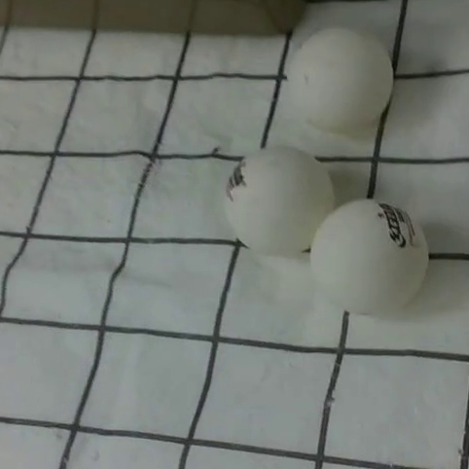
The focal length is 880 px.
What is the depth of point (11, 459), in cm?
31.4
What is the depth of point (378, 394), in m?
0.29
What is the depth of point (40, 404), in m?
0.32
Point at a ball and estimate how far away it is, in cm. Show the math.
Pixel: (371, 250)
Endpoints: (312, 244), (425, 272)
Size in pixels = √((425 − 312)² + (272 − 244)²) = 116 px
Actual size ≈ 3.7 cm
Distance = focal length × actual size / size in pixels = 880 × 3.7 / 116 = 28.1 cm
